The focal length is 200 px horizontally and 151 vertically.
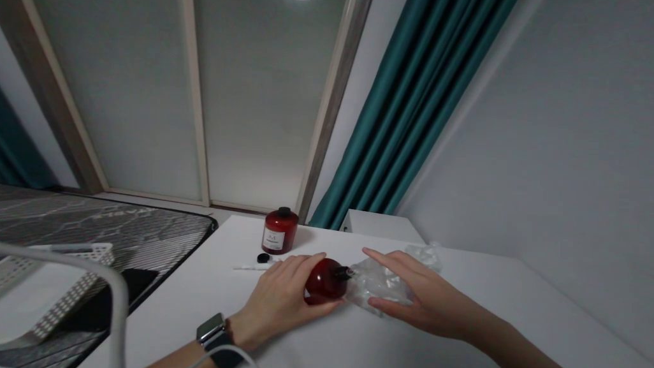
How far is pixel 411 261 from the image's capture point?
0.275 meters

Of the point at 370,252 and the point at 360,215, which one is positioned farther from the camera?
the point at 360,215

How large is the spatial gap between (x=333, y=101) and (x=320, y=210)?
938 millimetres

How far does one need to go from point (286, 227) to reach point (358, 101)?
0.974 m

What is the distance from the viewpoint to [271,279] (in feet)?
0.925

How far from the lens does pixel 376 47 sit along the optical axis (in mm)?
940

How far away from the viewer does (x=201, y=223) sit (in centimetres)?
78.5

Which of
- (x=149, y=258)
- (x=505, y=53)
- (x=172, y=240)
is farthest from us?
(x=505, y=53)

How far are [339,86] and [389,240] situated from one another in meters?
1.015

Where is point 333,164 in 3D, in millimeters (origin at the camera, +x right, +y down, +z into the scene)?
(39, -158, 1252)

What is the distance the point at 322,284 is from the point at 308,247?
9.27 inches

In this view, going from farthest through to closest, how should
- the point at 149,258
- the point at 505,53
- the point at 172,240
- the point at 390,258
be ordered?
1. the point at 505,53
2. the point at 172,240
3. the point at 149,258
4. the point at 390,258

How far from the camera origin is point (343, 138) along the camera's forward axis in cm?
115.5

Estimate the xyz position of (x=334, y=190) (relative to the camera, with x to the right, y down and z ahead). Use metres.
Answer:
(0.047, 0.056, 1.322)

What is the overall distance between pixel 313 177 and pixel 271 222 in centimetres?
97.5

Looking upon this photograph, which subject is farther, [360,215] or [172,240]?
[360,215]

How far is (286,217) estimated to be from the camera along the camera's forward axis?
0.429 meters

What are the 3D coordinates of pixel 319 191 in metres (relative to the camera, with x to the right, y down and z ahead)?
(-0.055, 0.071, 1.423)

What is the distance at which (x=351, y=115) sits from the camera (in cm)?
109.2

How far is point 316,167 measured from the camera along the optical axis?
1.341 meters

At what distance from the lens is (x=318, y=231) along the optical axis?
22.19 inches

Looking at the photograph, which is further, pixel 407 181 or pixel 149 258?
pixel 407 181

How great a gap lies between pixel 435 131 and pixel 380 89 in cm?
40.5
